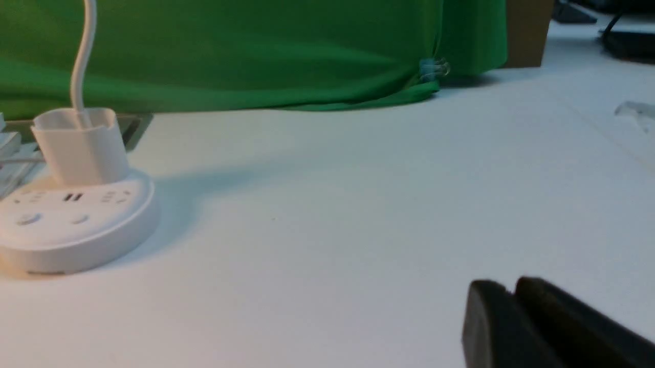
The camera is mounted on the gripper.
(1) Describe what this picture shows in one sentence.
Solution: A mostly empty white table has a round white power strip with a plug and cable on the left, a green cloth along the back, and dark gripper fingers at the bottom right.
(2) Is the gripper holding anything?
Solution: No, there is nothing between the gripper's fingers.
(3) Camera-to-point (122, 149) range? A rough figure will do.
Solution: Somewhere near 0.37 m.
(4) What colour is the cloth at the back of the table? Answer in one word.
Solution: Green
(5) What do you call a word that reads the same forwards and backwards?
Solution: A palindrome
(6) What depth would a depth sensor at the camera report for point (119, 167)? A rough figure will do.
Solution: It's about 0.37 m away.
